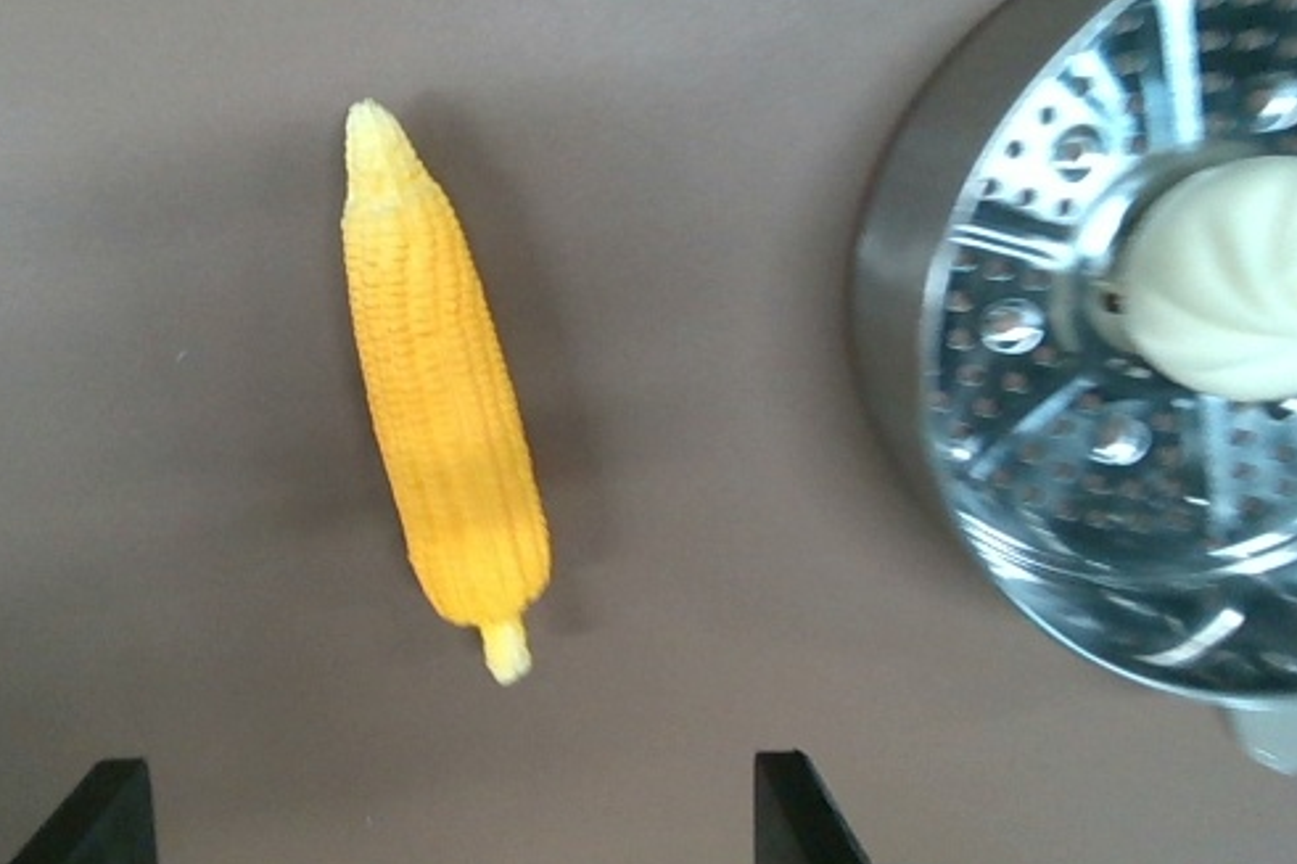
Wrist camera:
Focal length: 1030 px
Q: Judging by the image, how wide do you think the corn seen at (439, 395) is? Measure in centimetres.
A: 4.8
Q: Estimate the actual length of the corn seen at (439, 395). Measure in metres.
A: 0.210
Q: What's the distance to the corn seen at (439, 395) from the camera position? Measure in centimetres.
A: 33.9
